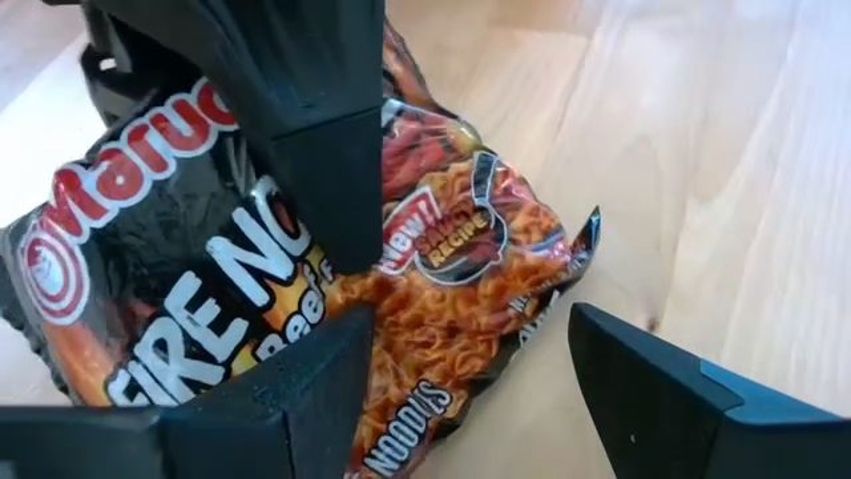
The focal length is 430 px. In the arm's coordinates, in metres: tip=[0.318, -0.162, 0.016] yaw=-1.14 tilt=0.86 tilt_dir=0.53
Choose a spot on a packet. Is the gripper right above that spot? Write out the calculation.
Packet: pixel (398, 253)
Spot straight below the gripper: (469, 318)
Error right in the image ~ -0.017 m
Error up in the image ~ 0.012 m
Image right, in the arm's axes = (cos(yaw), sin(yaw)) = (cos(-1.14), sin(-1.14)) = (0.418, -0.909)
Image up, in the arm's axes = (-sin(yaw), cos(yaw)) = (0.909, 0.418)
Move = error right * image right + error up * image up = -0.017 * (0.418, -0.909) + 0.012 * (0.909, 0.418) = (0.004, 0.020) m
Target = tip + move = (0.318, -0.162) + (0.004, 0.020) = (0.322, -0.142) m
Distance to move = sqrt(0.004**2 + 0.020**2) = 0.02040 m
Lined up (within 0.02 m)? 0.02040 >= 0.02, so no
